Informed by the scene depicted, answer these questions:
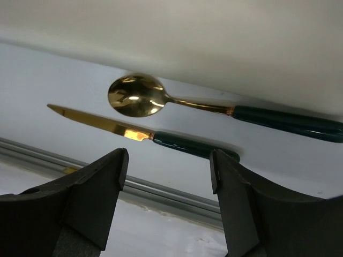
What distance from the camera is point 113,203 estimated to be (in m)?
0.124

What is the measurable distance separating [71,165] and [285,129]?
0.817 feet

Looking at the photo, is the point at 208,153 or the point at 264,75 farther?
the point at 208,153

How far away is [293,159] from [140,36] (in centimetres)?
16.1

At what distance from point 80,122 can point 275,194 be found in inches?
7.88

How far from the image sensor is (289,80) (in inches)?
5.44

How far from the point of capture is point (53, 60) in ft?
0.585

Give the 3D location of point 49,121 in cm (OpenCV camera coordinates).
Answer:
(-13.8, -0.6, 22.8)

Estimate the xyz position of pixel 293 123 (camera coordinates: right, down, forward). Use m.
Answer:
(0.086, -0.003, 0.152)

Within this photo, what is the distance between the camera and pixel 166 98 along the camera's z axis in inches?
6.85

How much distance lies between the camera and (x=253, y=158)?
19.2 cm

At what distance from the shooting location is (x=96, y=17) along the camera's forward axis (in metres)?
0.146

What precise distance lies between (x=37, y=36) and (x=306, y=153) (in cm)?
23.9

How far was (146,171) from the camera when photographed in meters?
0.242

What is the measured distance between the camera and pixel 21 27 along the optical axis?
0.162 m

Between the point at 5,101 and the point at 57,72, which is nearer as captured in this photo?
the point at 57,72

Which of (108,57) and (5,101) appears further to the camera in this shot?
(5,101)
